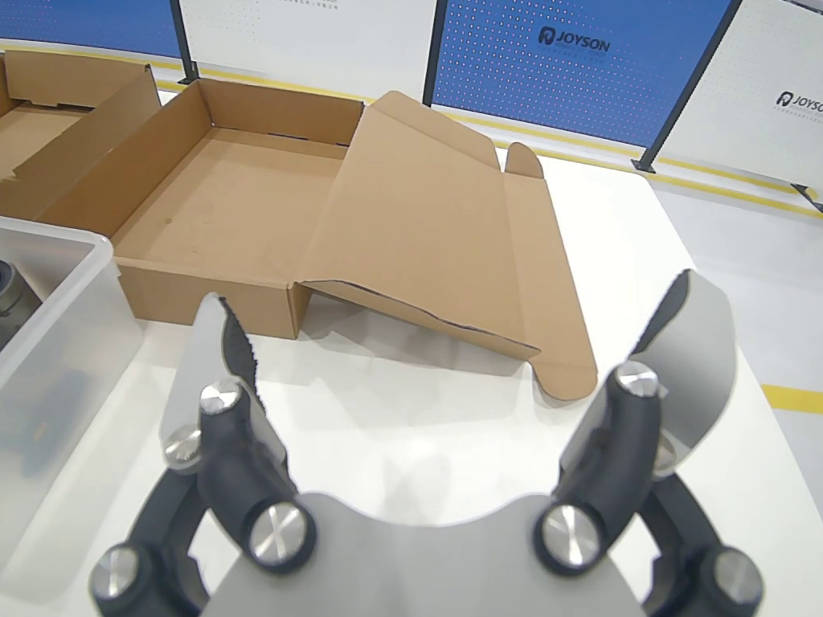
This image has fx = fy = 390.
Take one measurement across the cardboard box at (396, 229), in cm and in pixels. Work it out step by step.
True size: about 47.7 cm
Edge pixels: (89, 170), (567, 262)
Apparent size = sqrt((567 - 89)^2 + (262 - 170)^2) = 487 px
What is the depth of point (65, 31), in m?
2.188
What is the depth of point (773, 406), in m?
1.276
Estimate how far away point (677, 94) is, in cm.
214.1
